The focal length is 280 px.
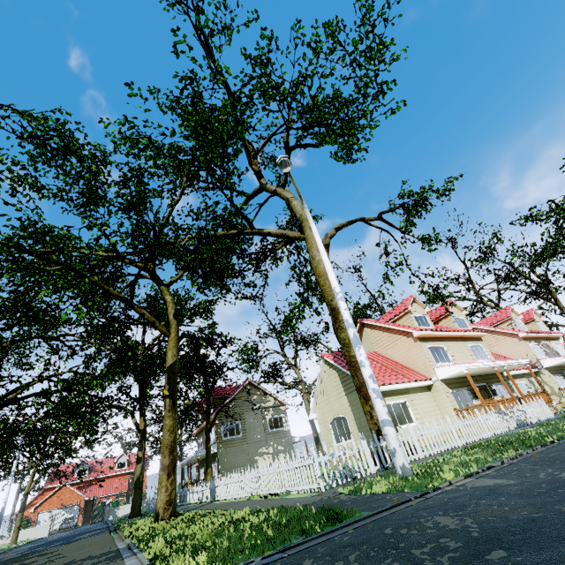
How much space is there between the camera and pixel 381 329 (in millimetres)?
22047

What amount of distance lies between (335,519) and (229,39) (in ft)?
67.5

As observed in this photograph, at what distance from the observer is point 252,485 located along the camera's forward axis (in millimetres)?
11445

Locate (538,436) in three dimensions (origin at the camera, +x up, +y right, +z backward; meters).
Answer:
(-4.02, 6.67, -7.37)

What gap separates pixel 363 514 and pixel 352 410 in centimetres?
1400

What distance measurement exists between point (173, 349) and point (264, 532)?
12378mm

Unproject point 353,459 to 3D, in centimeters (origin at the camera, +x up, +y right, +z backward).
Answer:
(-541, 217, -864)

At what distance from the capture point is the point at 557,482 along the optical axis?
340cm

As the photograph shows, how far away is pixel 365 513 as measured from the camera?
4.25 metres

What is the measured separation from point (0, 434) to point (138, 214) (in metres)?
16.6

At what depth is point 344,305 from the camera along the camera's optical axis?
27.0 feet

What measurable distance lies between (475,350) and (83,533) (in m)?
31.0

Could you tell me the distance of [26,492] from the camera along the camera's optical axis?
101ft

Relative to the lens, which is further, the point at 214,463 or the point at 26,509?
the point at 26,509

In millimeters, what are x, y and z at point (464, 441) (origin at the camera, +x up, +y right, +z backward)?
(-6262, 7164, -11102)

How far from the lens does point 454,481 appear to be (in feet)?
16.4

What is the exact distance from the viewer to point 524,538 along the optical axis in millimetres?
2148

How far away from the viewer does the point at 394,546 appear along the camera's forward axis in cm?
264

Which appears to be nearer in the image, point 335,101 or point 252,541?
point 252,541

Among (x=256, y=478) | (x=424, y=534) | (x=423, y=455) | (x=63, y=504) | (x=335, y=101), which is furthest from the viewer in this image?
(x=63, y=504)

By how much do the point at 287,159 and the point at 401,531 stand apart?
861cm

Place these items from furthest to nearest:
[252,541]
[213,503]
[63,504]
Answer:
[63,504]
[213,503]
[252,541]

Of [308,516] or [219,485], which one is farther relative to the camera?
[219,485]
